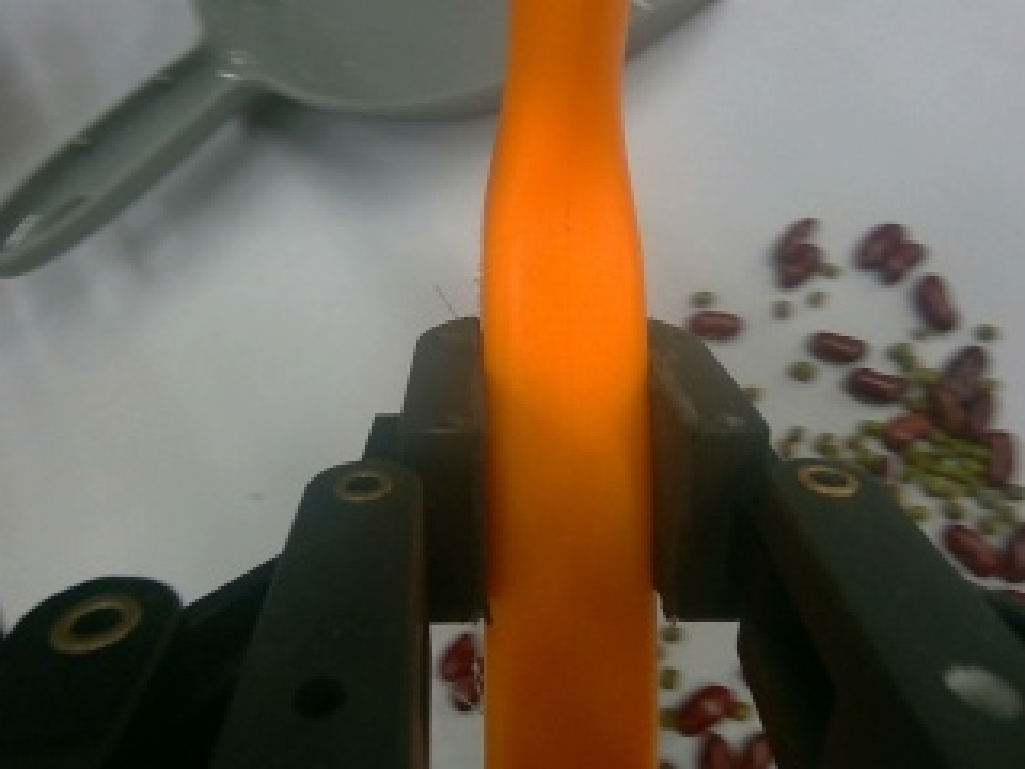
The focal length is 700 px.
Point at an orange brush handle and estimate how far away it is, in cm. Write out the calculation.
Position in the image: (565, 347)
Edge pixels: (488, 384), (645, 384)
Apparent size = 645 - 488 = 157 px
Physical size: about 1.9 cm
Depth = focal length * physical size / apparent size = 700 * 1.9 / 157 = 8.5 cm
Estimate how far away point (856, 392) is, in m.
0.192
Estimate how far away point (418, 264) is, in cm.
23.0
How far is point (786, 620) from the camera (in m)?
0.069
